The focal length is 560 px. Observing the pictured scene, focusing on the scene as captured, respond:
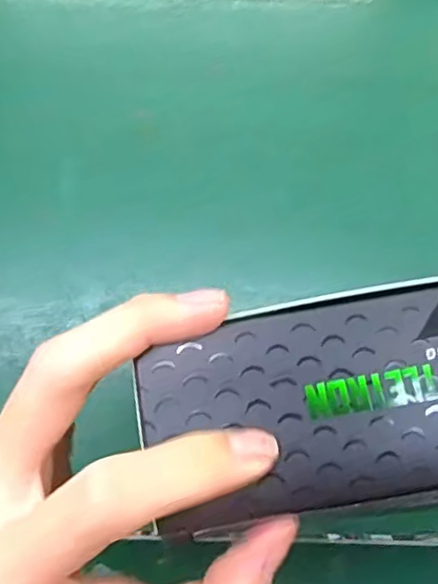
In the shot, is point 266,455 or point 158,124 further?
point 158,124

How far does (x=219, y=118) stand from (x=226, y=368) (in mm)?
253

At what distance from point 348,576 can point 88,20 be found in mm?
384

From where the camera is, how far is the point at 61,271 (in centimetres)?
35.5

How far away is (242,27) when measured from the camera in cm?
37.3

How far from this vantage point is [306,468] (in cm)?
15.6

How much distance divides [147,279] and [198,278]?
0.03 metres

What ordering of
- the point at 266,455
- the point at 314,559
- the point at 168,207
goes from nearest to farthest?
1. the point at 266,455
2. the point at 314,559
3. the point at 168,207

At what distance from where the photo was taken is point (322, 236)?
375 millimetres

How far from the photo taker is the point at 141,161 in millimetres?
370

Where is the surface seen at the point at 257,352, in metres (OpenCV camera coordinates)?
(0.011, 0.017, 0.162)

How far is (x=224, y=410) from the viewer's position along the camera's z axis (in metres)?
0.16

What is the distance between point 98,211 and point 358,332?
24.2 centimetres

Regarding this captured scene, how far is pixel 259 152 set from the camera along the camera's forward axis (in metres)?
0.37

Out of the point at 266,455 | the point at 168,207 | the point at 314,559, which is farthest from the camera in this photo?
the point at 168,207

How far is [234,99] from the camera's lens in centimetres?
37.3

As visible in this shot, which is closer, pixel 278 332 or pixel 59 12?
pixel 278 332

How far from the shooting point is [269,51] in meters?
0.37

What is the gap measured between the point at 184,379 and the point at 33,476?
48 mm

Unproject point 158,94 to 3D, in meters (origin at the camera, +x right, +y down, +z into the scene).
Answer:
(-0.040, -0.133, 0.374)

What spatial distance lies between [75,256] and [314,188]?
0.16 meters

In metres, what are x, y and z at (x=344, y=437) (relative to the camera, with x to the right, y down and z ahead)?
(0.035, 0.040, 0.157)
